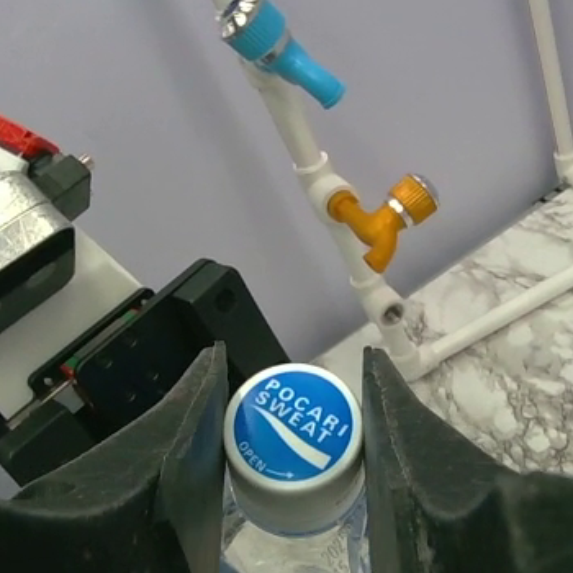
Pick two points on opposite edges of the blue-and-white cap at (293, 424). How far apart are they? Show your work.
Actual size ≈ 3.4 cm
Endpoints: (293, 364), (293, 532)
Apparent size = 532 - 364 = 168 px
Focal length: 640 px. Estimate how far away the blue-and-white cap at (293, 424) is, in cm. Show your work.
Depth = focal length * actual size / apparent size = 640 * 3.4 / 168 = 13.0 cm
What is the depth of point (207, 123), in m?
0.697
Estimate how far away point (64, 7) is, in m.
0.589
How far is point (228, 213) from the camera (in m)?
0.755
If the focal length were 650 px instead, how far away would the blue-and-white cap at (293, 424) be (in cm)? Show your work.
Depth = focal length * actual size / apparent size = 650 * 3.4 / 168 = 13.2 cm
